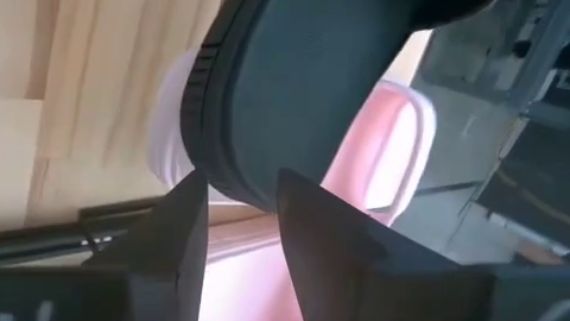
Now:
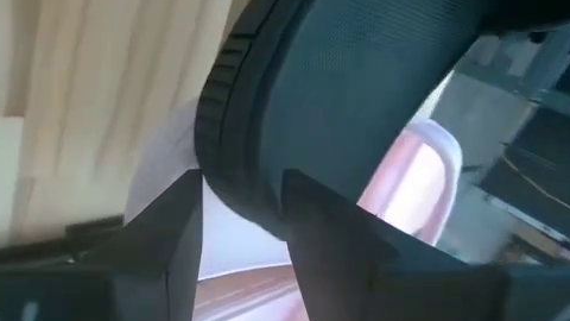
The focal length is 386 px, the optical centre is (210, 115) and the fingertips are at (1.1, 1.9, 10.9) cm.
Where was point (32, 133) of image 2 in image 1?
[50, 116]
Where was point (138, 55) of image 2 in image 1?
[143, 46]
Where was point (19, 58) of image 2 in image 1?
[40, 46]
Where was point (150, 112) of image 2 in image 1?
[154, 101]
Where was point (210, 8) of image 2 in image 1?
[207, 2]
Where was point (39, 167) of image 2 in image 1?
[55, 148]
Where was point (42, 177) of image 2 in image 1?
[56, 159]
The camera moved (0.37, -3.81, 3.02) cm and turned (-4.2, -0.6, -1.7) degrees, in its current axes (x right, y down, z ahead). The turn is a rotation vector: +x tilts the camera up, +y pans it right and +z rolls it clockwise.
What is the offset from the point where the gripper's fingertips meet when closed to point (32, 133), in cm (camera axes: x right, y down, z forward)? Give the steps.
Match in image 1: (50, 116)
Lens distortion: small
Corrected for the turn = (50, 116) rotated by (4.2, 0.6, 1.7) degrees = (55, 83)
Parallax in y = 83 - 133 = -50 px
Pixels from centre = 83 - 115 = -32 px
Depth = (focal length * move down - pixels from centre * move ahead) / parallax = (386 * (-3.81) - (-32) * 3.02) / (-50) = (-1470.66 - (-96.64)) / (-50) = -1374.02 / (-50) = 27.5 cm
Right of the camera = (x - centre x) * depth / focal length = (32 - 210) * 27.5 / 386 = -12.7 cm
Down from the camera = (y - centre y) * depth / focal length = (133 - 115) * 27.5 / 386 = 1.3 cm
From the fingertips = (right, down, depth) - fingertips = (-12.7, 1.3, 27.5) - (1.1, 1.9, 10.9) = (-13.8, -0.6, 16.6) cm
Would closing now pinch that exact spot? no
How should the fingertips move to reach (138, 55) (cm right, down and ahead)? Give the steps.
Match in image 1: (143, 46)
Lens distortion: small
Corrected for the turn = (143, 46) rotated by (4.2, 0.6, 1.7) degrees = (149, 15)
Parallax in y = 15 - 55 = -40 px
Pixels from centre = 15 - 115 = -100 px
Depth = (focal length * move down - pixels from centre * move ahead) / parallax = (386 * (-3.81) - (-100) * 3.02) / (-40) = (-1470.66 - (-302)) / (-40) = -1168.66 / (-40) = 29.2 cm
Right of the camera = (x - centre x) * depth / focal length = (138 - 210) * 29.2 / 386 = -5.4 cm
Down from the camera = (y - centre y) * depth / focal length = (55 - 115) * 29.2 / 386 = -4.5 cm
From the fingertips = (right, down, depth) - fingertips = (-5.4, -4.5, 29.2) - (1.1, 1.9, 10.9) = (-6.5, -6.4, 18.3) cm
Would closing now pinch that exact spot? no
